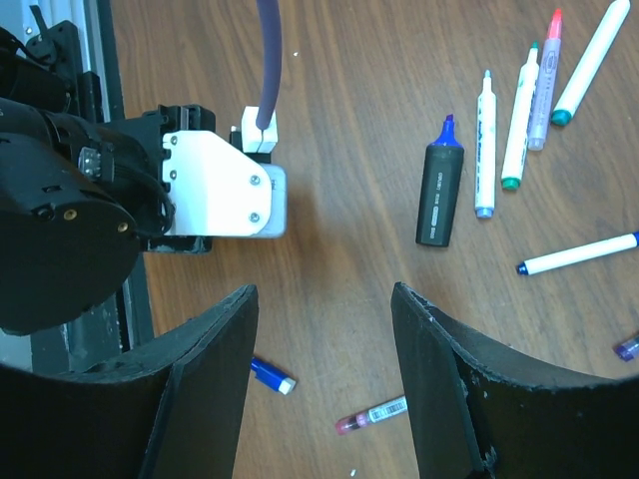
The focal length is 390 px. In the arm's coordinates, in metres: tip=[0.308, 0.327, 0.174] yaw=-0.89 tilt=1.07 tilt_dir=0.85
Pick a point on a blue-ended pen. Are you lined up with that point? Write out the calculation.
Blue-ended pen: at (267, 373)
Spot straight below the gripper: (386, 302)
Offset right in the image ≈ -0.094 m
Offset up in the image ≈ -0.056 m
Image right, in the arm's axes = (cos(yaw), sin(yaw)) = (cos(-0.89), sin(-0.89)) = (0.629, -0.777)
Image up, in the arm's axes = (-sin(yaw), cos(yaw)) = (0.777, 0.629)
Move = offset right * image right + offset up * image up = -0.094 * (0.629, -0.777) + (-0.056) * (0.777, 0.629) = (-0.103, 0.038) m
Target = tip + move = (0.308, 0.327) + (-0.103, 0.038) = (0.205, 0.365) m
Distance to move = sqrt((-0.103)^2 + 0.038^2) = 0.110 m
Lined up (within 0.02 m)? 0.110 >= 0.02, so no
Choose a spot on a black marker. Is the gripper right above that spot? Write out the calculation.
Black marker: at (444, 154)
Spot straight below the gripper: (386, 302)
Offset right in the image ≈ 0.048 m
Offset up in the image ≈ 0.105 m
Image right, in the arm's axes = (cos(yaw), sin(yaw)) = (cos(-0.89), sin(-0.89)) = (0.629, -0.777)
Image up, in the arm's axes = (-sin(yaw), cos(yaw)) = (0.777, 0.629)
Move = offset right * image right + offset up * image up = 0.048 * (0.629, -0.777) + 0.105 * (0.777, 0.629) = (0.112, 0.029) m
Target = tip + move = (0.308, 0.327) + (0.112, 0.029) = (0.420, 0.356) m
Distance to move = sqrt(0.112^2 + 0.029^2) = 0.116 m
Lined up (within 0.02 m)? 0.116 >= 0.02, so no
